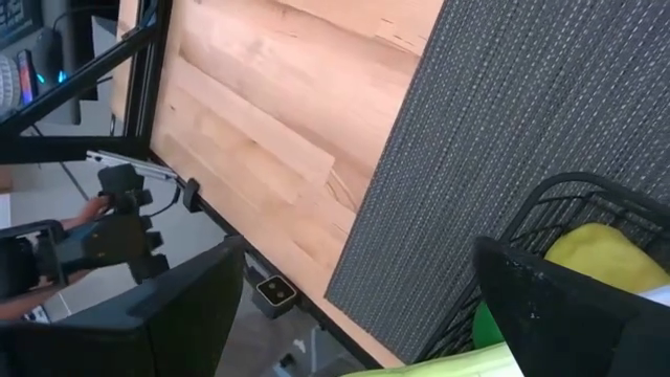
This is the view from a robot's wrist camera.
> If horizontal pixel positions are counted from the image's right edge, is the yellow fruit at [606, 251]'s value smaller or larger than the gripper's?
smaller
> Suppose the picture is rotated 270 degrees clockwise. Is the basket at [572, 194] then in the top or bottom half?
top
